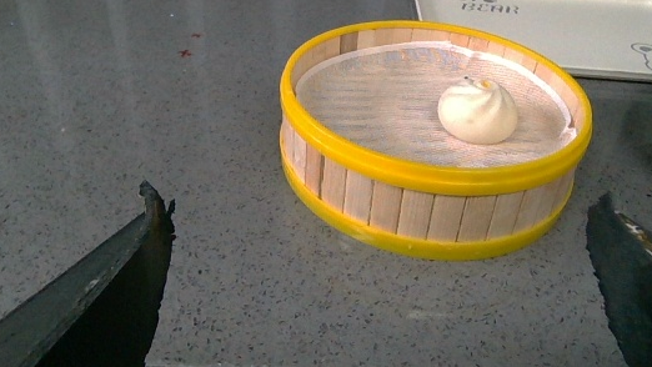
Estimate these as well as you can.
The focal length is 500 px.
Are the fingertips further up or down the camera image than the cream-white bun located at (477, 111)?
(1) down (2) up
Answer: 1
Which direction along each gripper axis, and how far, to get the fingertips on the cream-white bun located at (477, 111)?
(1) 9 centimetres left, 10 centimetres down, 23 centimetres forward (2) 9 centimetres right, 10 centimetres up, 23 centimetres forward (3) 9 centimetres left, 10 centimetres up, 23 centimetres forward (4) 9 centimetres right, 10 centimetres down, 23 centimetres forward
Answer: 4
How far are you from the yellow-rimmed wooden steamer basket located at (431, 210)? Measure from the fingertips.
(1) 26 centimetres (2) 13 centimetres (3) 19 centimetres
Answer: 3
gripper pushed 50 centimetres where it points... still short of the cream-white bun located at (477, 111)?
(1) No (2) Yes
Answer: 1
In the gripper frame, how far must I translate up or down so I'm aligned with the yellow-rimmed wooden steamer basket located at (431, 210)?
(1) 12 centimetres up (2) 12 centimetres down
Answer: 2
